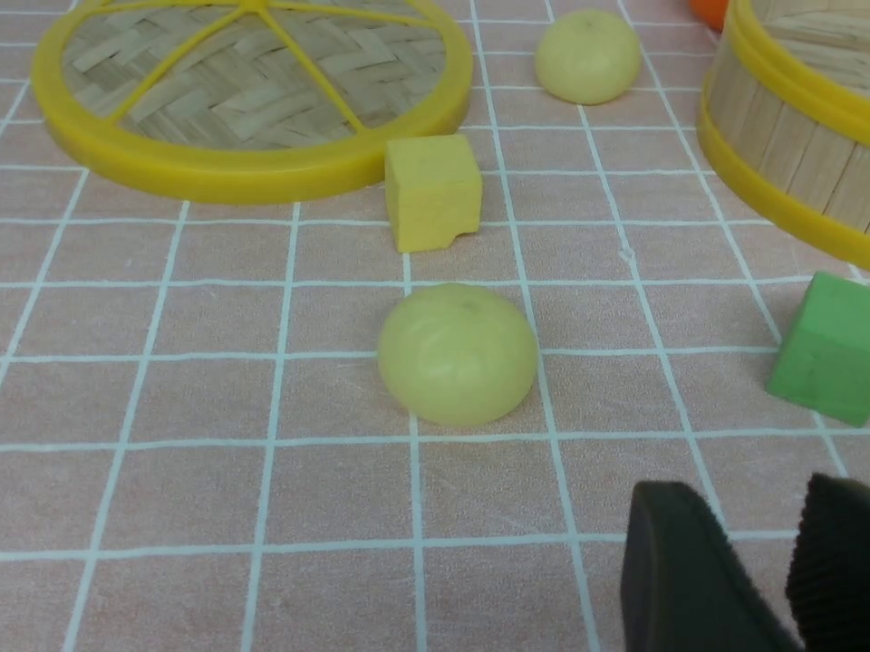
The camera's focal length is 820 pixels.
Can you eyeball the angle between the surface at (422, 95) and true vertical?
82 deg.
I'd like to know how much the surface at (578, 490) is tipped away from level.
0 deg.
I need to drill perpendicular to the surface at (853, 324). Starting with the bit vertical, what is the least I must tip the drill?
6 deg.
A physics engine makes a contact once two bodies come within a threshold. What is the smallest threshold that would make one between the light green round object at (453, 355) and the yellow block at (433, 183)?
6 centimetres.
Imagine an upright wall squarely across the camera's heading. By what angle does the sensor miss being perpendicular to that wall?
45 deg.
